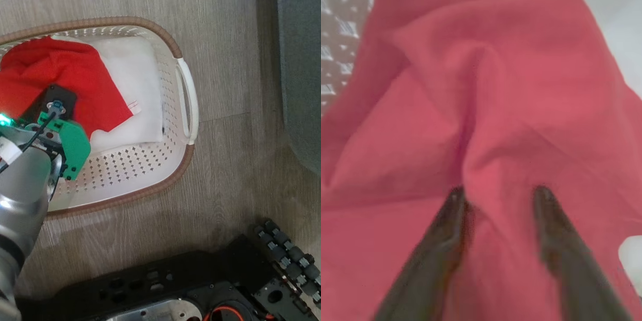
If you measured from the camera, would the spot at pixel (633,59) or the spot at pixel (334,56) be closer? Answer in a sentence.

Of the spot at pixel (633,59) and the spot at pixel (334,56), the one in front from the camera's view is the spot at pixel (334,56).

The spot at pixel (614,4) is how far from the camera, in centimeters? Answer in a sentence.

The distance from the camera to the spot at pixel (614,4) comes out to 12.4 cm.

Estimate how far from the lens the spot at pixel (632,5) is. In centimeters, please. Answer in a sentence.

As far as I can tell, the spot at pixel (632,5) is 12.4 cm from the camera.

